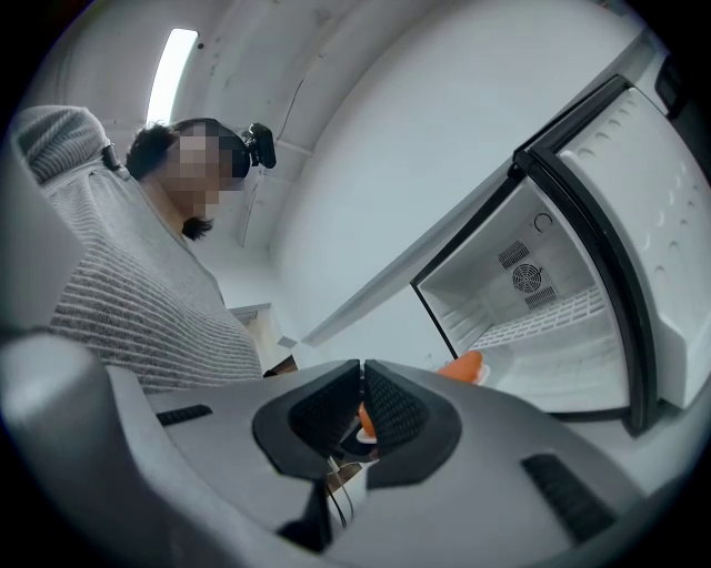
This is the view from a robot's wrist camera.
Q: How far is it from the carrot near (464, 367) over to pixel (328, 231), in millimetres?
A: 1356 millimetres
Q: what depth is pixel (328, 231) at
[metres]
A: 1.363 metres
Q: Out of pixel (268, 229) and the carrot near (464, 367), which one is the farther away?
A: pixel (268, 229)
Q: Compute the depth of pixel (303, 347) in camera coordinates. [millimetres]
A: 2026 millimetres
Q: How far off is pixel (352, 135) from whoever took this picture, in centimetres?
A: 107.5 centimetres
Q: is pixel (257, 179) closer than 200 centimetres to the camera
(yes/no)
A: yes
